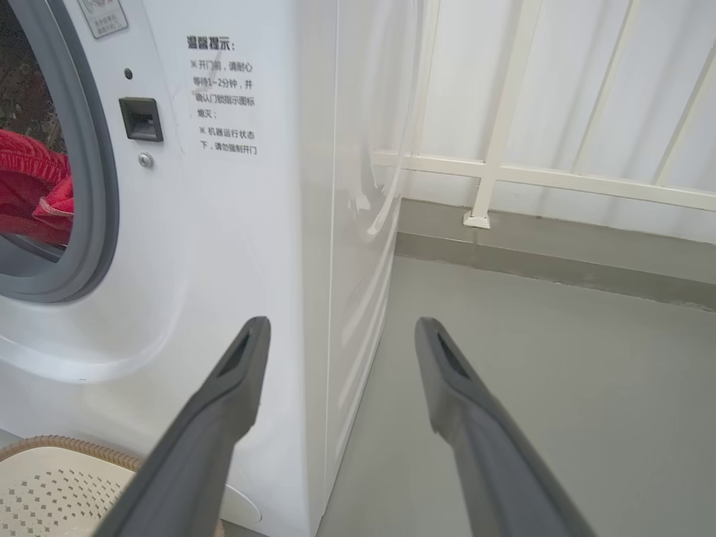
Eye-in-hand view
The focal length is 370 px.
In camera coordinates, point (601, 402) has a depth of 67.7 centimetres.
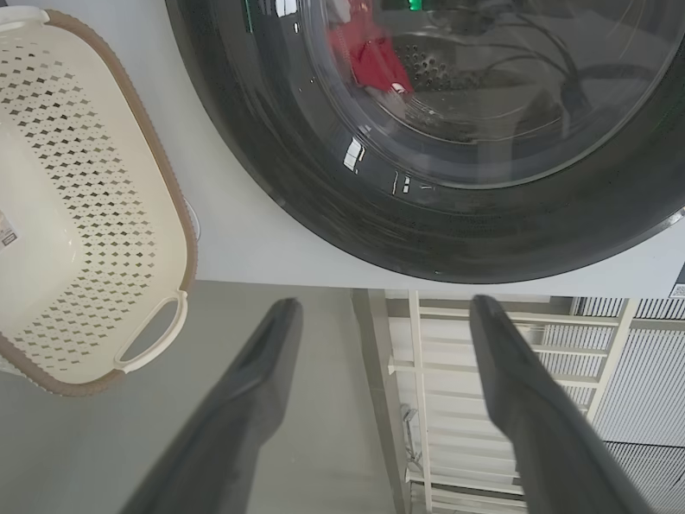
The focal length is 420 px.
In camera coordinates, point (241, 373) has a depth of 8.2 centimetres.
